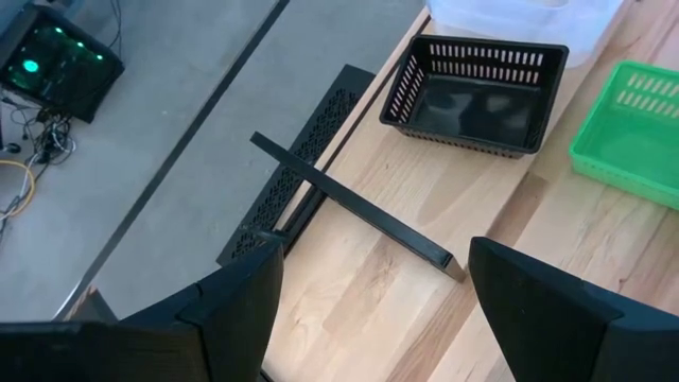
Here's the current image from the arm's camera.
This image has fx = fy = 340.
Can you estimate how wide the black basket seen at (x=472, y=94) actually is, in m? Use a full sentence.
The black basket seen at (x=472, y=94) has a width of 0.113 m.
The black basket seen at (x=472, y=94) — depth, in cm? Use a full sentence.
Relative to the camera, the black basket seen at (x=472, y=94) sits at a depth of 40.0 cm.
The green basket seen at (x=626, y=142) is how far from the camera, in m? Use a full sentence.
Seen from the camera, the green basket seen at (x=626, y=142) lies at a depth of 0.365 m.
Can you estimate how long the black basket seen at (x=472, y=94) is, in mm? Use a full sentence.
A ruler laid along the black basket seen at (x=472, y=94) would read about 159 mm.
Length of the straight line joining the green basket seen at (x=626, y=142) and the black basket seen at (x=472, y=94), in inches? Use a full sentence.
From the green basket seen at (x=626, y=142) to the black basket seen at (x=472, y=94) it is 6.6 in.
